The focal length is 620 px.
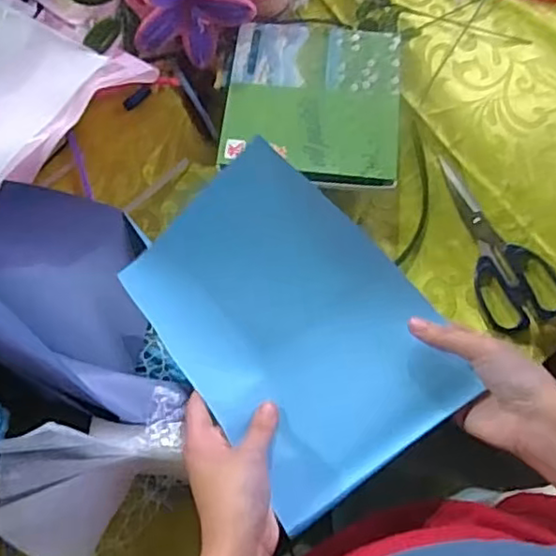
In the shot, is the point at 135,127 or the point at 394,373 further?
the point at 135,127

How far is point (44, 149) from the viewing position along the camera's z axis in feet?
1.748

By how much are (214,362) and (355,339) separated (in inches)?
4.50

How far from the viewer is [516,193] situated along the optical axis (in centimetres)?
60.7

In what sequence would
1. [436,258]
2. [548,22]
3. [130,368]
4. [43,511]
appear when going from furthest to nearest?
[548,22]
[436,258]
[130,368]
[43,511]

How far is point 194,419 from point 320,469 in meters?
0.100

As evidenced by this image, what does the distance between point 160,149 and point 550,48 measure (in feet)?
1.444

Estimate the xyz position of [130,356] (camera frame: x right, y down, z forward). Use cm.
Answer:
(-13.1, 6.9, 55.1)

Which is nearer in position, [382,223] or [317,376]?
[317,376]

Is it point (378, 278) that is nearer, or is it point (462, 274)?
point (378, 278)

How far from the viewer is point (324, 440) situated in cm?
48.1

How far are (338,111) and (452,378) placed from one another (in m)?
0.278

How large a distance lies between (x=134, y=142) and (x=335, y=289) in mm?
296

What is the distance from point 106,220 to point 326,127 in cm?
23.0

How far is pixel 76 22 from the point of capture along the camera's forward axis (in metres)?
0.629

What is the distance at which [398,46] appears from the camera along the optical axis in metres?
0.613

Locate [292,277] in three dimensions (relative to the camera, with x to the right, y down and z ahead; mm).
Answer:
(11, -1, 487)

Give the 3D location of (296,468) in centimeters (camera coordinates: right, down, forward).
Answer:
(1.3, 14.0, 47.7)

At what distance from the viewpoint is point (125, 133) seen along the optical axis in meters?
0.645

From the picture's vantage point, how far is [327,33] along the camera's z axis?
620 mm

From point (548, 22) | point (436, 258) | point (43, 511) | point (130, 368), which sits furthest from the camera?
point (548, 22)

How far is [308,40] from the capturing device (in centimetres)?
61.7

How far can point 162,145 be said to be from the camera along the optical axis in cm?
63.7
